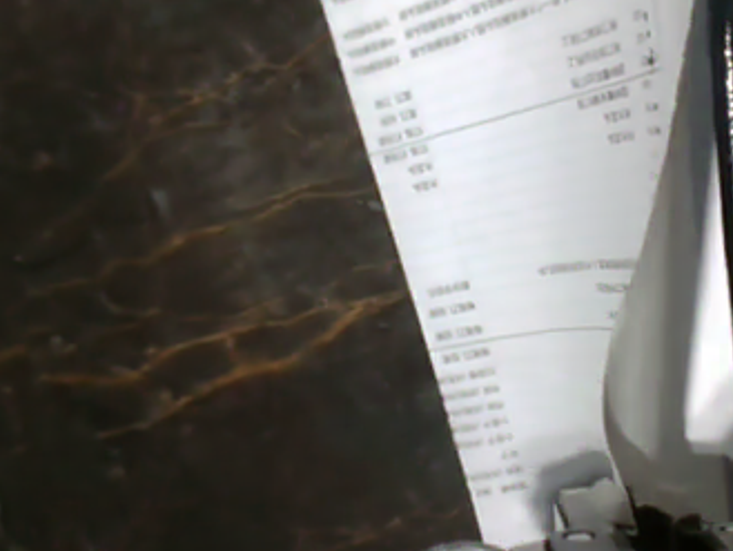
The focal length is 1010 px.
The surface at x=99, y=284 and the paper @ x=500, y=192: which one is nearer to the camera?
the paper @ x=500, y=192
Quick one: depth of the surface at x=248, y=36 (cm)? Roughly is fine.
31 cm
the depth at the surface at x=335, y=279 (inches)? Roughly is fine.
12 in
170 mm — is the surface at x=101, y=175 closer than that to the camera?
no
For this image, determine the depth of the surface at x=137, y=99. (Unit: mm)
327 mm
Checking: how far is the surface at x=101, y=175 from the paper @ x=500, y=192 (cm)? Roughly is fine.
13 cm
